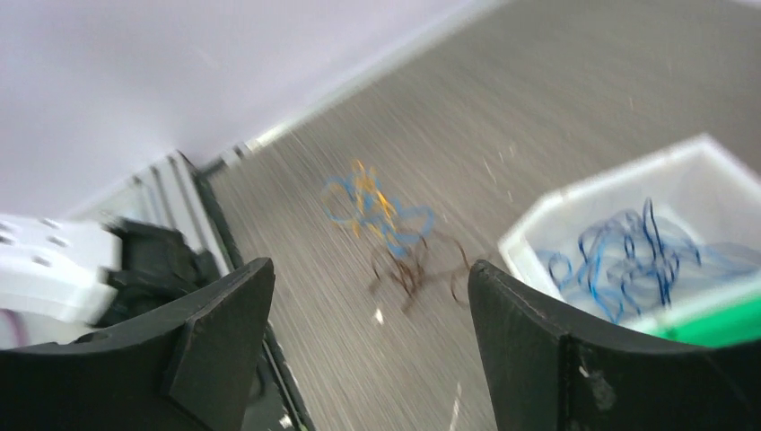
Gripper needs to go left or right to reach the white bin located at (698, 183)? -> From what I can see, right.
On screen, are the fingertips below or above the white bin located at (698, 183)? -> In the camera image, the fingertips are below the white bin located at (698, 183).
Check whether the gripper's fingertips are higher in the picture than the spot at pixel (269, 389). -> Yes.
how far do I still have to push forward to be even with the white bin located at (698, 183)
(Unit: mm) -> 145 mm or so.
